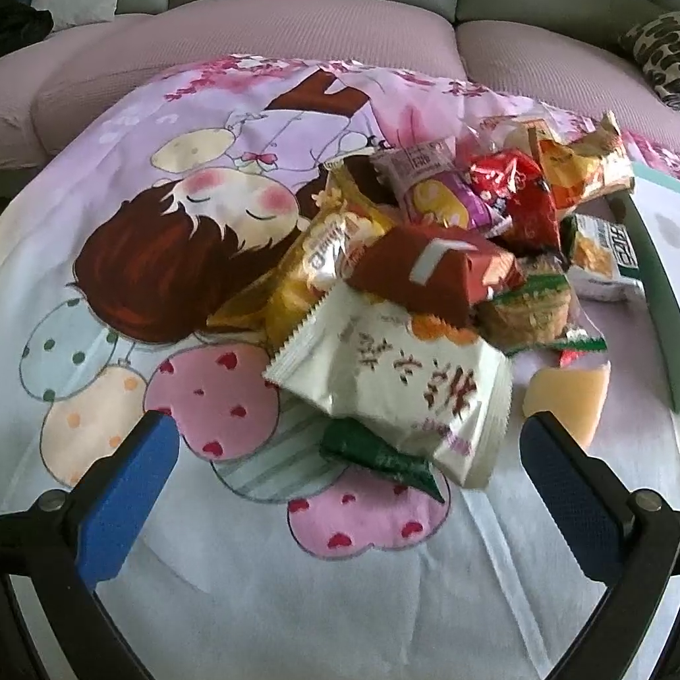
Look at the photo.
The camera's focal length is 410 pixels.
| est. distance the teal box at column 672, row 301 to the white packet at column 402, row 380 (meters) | 0.190 |
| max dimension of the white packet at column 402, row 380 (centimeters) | 8.9 |
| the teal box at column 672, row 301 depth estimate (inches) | 7.5 |
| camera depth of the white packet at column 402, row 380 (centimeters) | 14.1 |
